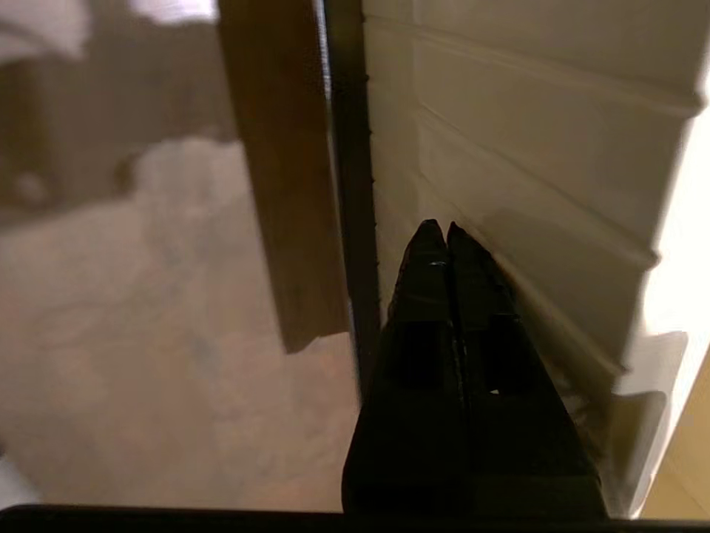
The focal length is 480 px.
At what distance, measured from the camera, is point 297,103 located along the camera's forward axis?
458 mm

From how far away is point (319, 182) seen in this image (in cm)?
50.7

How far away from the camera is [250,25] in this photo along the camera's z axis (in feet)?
1.359

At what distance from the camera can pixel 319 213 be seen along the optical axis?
524 millimetres
